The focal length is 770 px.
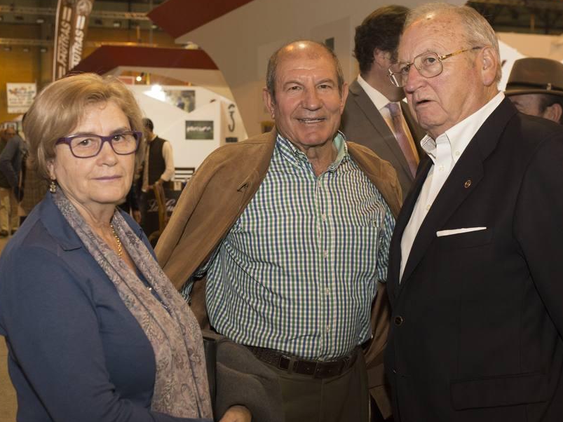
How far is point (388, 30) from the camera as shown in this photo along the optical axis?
2.66 m

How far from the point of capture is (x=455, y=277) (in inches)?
62.4

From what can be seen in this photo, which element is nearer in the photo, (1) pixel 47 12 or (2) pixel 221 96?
(2) pixel 221 96

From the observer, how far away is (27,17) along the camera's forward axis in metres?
27.8

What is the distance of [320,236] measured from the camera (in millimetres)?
2076

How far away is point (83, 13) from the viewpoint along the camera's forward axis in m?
14.1

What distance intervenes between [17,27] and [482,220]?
29.1m

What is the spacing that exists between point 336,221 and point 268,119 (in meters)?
3.80

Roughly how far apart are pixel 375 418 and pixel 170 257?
0.98 meters

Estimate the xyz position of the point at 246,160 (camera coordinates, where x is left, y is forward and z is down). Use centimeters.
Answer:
(10, 216, -14)

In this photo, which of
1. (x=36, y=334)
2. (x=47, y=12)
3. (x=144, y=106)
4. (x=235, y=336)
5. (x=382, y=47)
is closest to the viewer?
(x=36, y=334)

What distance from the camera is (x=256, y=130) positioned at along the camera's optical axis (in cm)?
615

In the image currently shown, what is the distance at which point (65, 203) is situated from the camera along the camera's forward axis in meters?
1.53

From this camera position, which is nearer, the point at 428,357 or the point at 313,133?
the point at 428,357

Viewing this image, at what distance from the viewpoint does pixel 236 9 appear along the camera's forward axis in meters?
6.23

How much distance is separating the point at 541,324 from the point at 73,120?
104 centimetres

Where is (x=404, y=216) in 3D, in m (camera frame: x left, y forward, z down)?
(-0.30, 1.87, 0.01)

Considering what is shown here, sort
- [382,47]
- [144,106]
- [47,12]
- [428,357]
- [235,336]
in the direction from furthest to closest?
[47,12] → [144,106] → [382,47] → [235,336] → [428,357]

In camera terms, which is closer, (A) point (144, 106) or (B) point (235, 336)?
(B) point (235, 336)

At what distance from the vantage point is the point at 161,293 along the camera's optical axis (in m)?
1.62

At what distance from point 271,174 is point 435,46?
65 cm

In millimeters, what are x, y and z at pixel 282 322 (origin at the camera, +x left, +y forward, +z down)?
(-4, 2045, 297)

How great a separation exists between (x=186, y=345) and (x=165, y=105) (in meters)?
10.8
